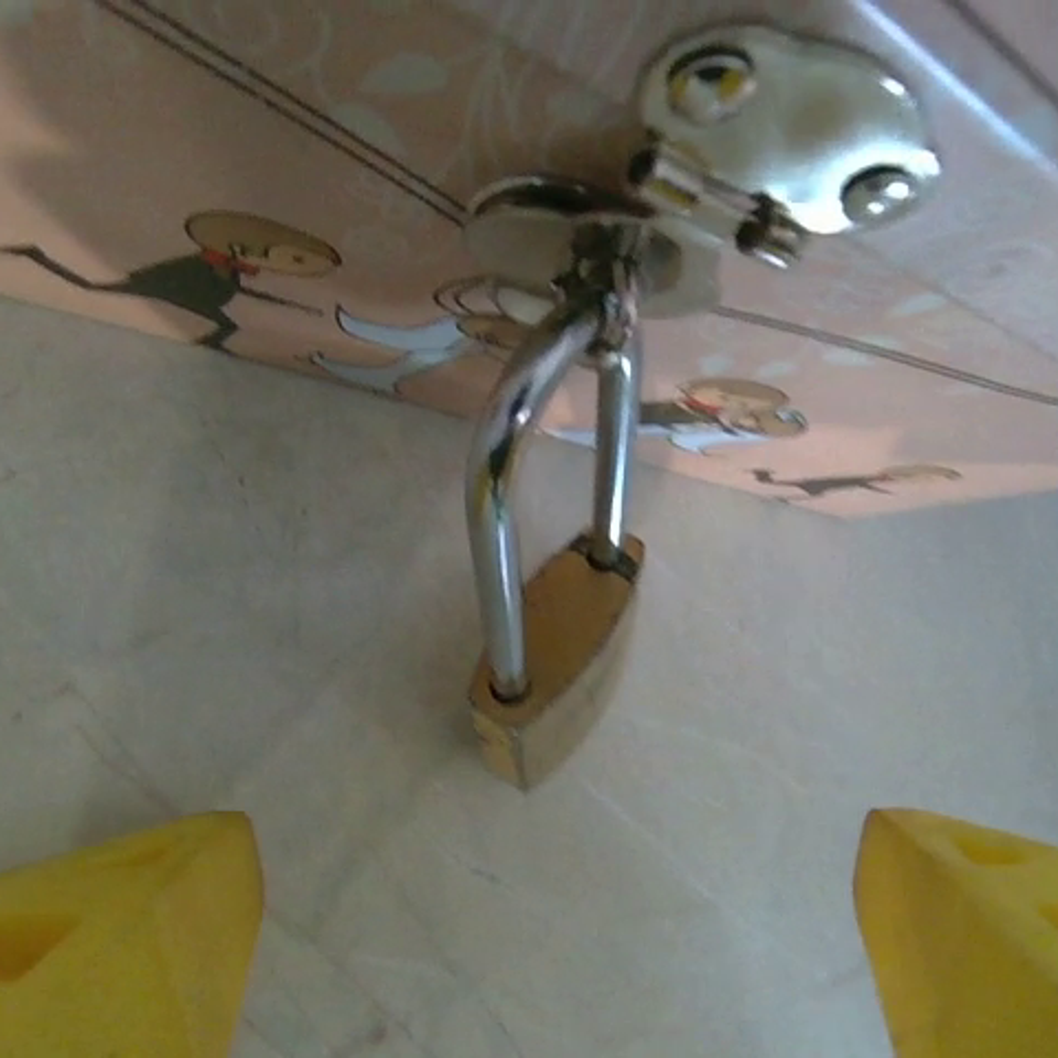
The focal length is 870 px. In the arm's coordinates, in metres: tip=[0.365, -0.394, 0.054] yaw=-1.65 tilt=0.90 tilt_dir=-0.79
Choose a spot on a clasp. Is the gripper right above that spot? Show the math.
Clasp: pixel (783, 120)
Going straight down, the gripper lands at: (417, 828)
Gap right in the picture ≈ -0.021 m, after correcting for the viewing angle (in raw pixels, the point is right of the landing spot)
Gap up in the picture ≈ 0.051 m
Picture right, in the arm's axes = (cos(yaw), sin(yaw)) = (cos(-1.65), sin(-1.65)) = (-0.079, -0.997)
Picture up, in the arm's axes = (-sin(yaw), cos(yaw)) = (0.997, -0.079)
Move = gap right × picture right + gap up × picture up = -0.021 × (-0.079, -0.997) + 0.051 × (0.997, -0.079) = (0.053, 0.017) m
Target = tip + move = (0.365, -0.394) + (0.053, 0.017) = (0.418, -0.377) m
Distance to move = √(0.053² + 0.017²) = 0.056 m
Lined up (within 0.02 m)? 0.056 ≥ 0.02, so no
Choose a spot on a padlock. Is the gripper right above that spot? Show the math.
Padlock: pixel (558, 662)
Going straight down, the gripper lands at: (417, 828)
Gap right in the picture ≈ 0.004 m
Gap up in the picture ≈ 0.021 m
Picture right, in the arm's axes = (cos(yaw), sin(yaw)) = (cos(-1.65), sin(-1.65)) = (-0.079, -0.997)
Picture up, in the arm's axes = (-sin(yaw), cos(yaw)) = (0.997, -0.079)
Move = gap right × picture right + gap up × picture up = 0.004 × (-0.079, -0.997) + 0.021 × (0.997, -0.079) = (0.021, -0.006) m
Target = tip + move = (0.365, -0.394) + (0.021, -0.006) = (0.386, -0.400) m
Distance to move = √(0.021² + (-0.006)²) = 0.022 m
Lined up (within 0.02 m)? 0.022 ≥ 0.02, so no
